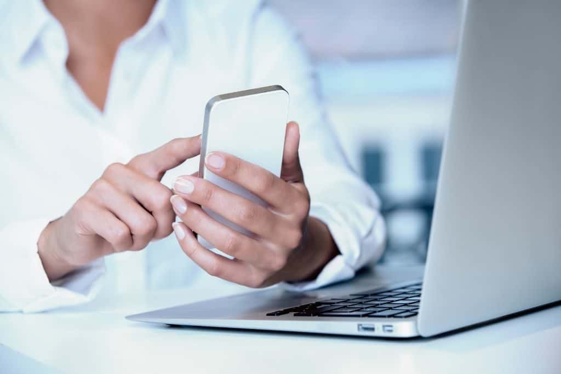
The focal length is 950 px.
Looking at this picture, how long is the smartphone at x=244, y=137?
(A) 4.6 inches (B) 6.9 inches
A
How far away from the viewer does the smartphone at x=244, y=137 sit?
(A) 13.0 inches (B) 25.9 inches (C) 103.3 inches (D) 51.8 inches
B
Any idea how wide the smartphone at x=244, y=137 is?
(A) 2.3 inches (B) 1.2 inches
A
